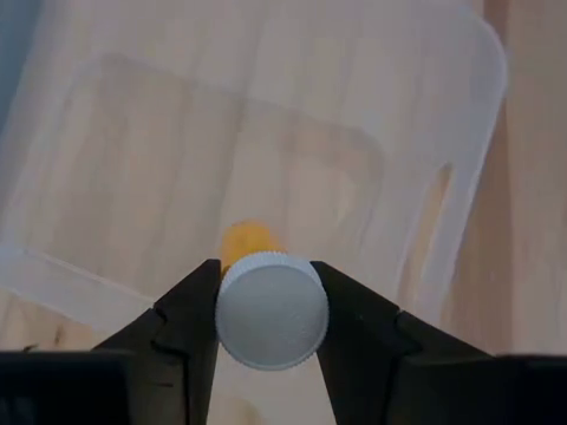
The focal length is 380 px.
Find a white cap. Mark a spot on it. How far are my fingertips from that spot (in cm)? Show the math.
Where the fingertips would meet: pixel (269, 283), depth ≈ 11.0 cm
White cap: pixel (272, 305), depth ≈ 8.5 cm
Ahead = object depth − fingertip depth = 8.5 − 11.0 = -2.5 cm
Right of the fingertips ≈ -0.2 cm
Down from the fingertips ≈ 0.1 cm
Total distance = √(ahead² + right² + down²) = √((-2.5)² + (-0.2)² + 0.1²) = 2.5 cm
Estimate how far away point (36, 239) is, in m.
0.201
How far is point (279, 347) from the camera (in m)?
0.085
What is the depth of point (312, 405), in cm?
17.6
